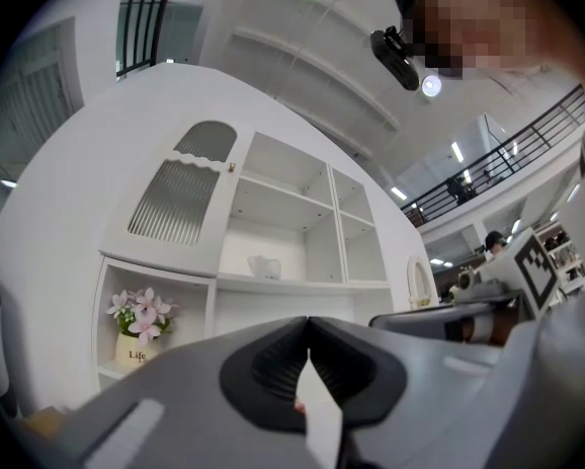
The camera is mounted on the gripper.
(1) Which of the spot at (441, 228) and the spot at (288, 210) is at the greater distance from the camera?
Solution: Between the spot at (441, 228) and the spot at (288, 210), the more distant from the lens is the spot at (441, 228).
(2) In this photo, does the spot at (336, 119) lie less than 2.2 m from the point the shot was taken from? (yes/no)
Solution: No
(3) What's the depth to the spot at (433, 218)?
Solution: Relative to the camera, the spot at (433, 218) sits at a depth of 3.59 m.
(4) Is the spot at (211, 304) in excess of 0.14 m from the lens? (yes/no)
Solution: Yes
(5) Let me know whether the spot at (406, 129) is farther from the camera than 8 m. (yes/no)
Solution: No
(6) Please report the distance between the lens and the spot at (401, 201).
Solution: Relative to the camera, the spot at (401, 201) sits at a depth of 5.07 m.
